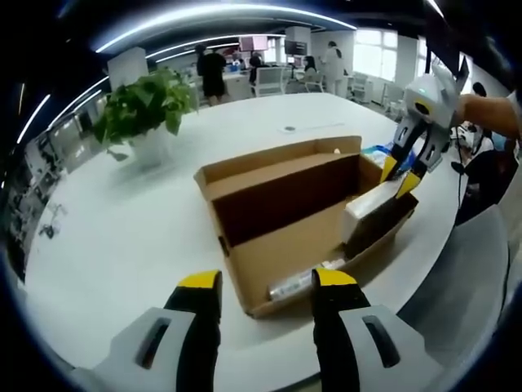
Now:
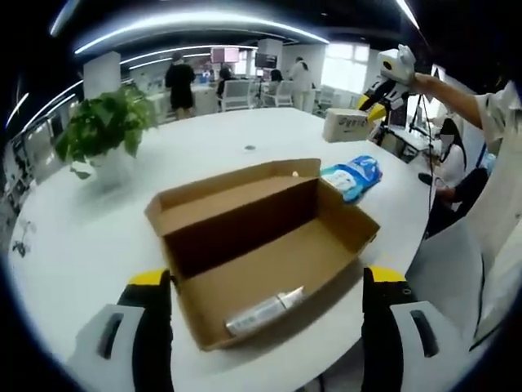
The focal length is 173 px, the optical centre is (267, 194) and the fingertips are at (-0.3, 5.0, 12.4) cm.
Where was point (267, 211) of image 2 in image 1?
[312, 181]
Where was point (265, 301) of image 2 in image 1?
[310, 268]
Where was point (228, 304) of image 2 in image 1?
[273, 271]
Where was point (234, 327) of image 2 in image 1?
[278, 294]
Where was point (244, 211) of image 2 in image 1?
[291, 180]
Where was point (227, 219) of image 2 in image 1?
[276, 186]
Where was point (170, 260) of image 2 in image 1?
[219, 224]
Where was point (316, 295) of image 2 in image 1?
[358, 265]
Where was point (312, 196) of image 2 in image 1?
[354, 171]
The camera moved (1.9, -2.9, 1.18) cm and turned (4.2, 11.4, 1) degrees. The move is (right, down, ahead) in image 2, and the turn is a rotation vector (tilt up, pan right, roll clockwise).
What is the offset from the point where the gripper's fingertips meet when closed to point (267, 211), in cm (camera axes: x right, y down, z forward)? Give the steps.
Same point in image 1: (312, 181)
Lens distortion: small
Without the rotation = (312, 181) rotated by (-4.2, -11.4, -1) degrees = (276, 193)
Parallax in y = 193 - 211 = -18 px
Pixels from centre = 193 - 194 = -1 px
Depth = (focal length · move down - pixels from centre · move ahead) / parallax = (173 · (-2.9) - (-1) · 1.18) / (-18) = (-501.7 - (-1.18)) / (-18) = -500.52 / (-18) = 27.8 cm
Right of the camera ≈ -0.1 cm
Down from the camera ≈ 2.6 cm
From the fingertips = (right, down, depth) - fingertips = (-0.1, 2.6, 27.8) - (-0.3, 5.0, 12.4) = (0.2, -2.4, 15.4) cm
Between the fingers? no
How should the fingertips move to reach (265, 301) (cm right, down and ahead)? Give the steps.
Same point in image 1: (310, 268)
Lens distortion: too large to triangulate
Depth ≈ 19.8 cm
Right of the camera ≈ -0.3 cm
Down from the camera ≈ 14.2 cm
From the fingertips = (right, down, depth) - fingertips = (-0.3, 14.2, 19.8) - (-0.3, 5.0, 12.4) = (0.0, 9.2, 7.4) cm
Between the fingers? no
